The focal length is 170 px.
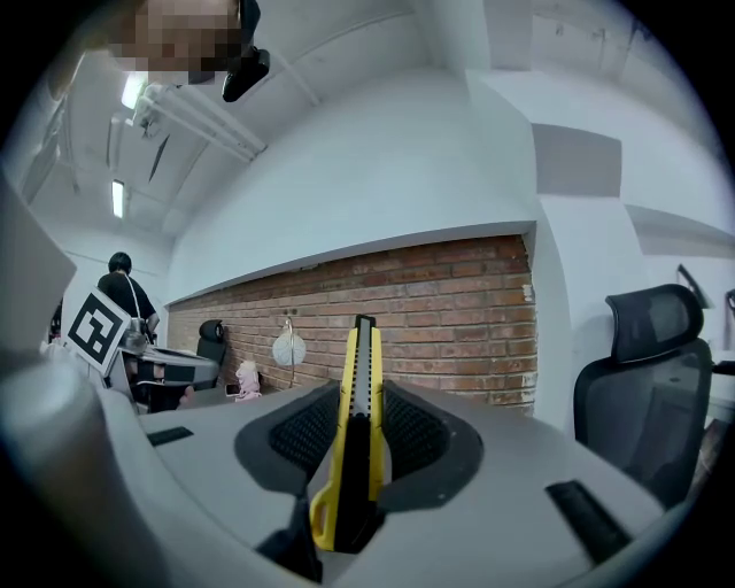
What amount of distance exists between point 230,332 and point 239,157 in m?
1.759

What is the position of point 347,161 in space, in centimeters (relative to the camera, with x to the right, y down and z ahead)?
(-8.3, -66.8, 73.6)

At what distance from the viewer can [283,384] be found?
848 millimetres

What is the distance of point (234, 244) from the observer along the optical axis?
3.512 ft

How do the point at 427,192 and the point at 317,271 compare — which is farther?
the point at 317,271

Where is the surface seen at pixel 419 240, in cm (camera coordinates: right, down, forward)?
(19.9, -19.7, 58.9)

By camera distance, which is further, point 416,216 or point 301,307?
point 301,307

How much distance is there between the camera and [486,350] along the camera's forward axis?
0.514 metres

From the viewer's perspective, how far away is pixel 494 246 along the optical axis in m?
0.551

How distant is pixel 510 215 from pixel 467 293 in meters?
0.300

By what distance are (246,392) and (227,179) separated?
7.871 feet

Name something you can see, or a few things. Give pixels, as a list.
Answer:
- knife (357, 414)

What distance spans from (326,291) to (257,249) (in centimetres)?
51.5

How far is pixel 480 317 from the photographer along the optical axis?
542mm

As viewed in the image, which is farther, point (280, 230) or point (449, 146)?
point (280, 230)

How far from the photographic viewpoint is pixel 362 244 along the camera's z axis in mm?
626

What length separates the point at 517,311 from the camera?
0.490 m

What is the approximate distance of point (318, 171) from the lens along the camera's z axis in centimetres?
81.0
